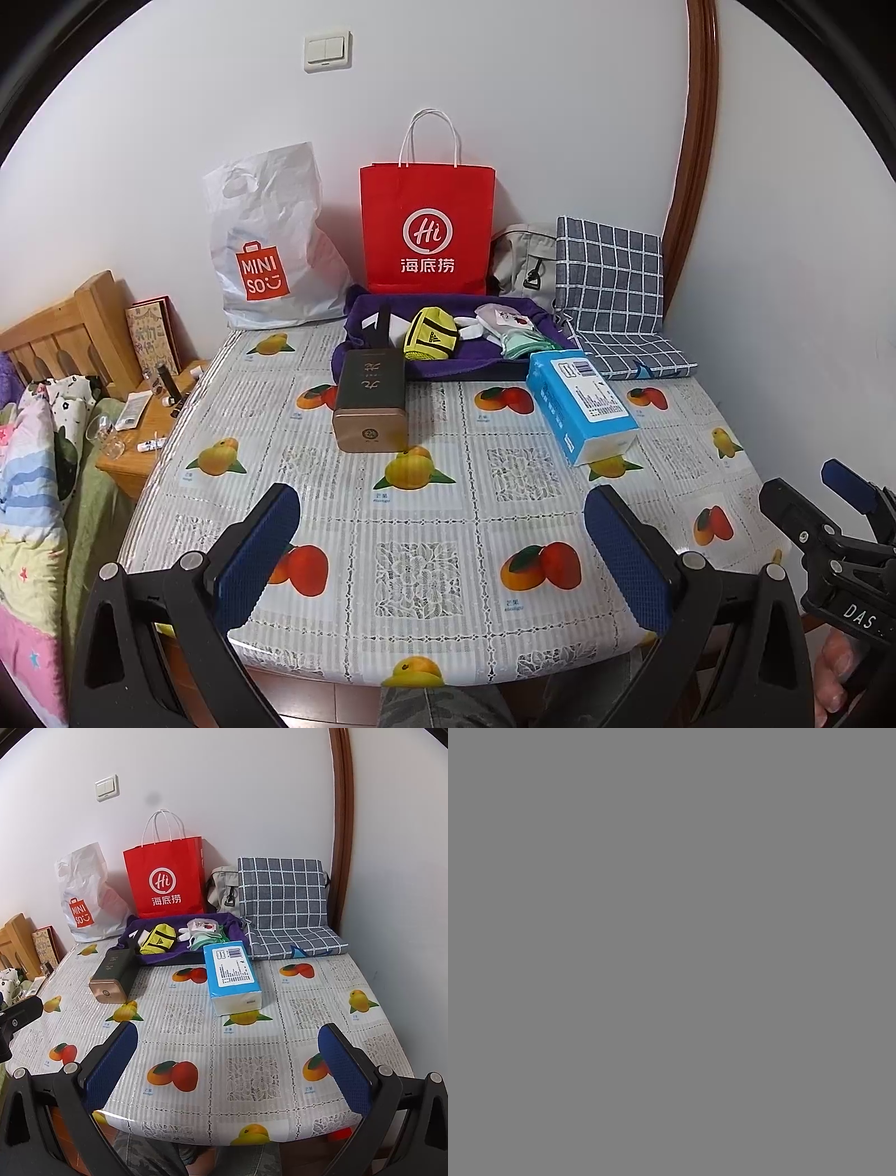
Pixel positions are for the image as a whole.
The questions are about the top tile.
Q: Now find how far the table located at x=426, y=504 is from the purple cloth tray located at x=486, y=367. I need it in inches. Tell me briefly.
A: Roughly 8.2 inches.
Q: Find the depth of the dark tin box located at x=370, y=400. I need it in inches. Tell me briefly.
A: Roughly 14.5 inches.
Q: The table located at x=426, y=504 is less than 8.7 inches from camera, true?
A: No
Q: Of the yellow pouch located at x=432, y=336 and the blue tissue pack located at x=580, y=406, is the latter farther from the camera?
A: No
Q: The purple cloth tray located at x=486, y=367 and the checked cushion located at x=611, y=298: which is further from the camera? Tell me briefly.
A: The farther one is the checked cushion.
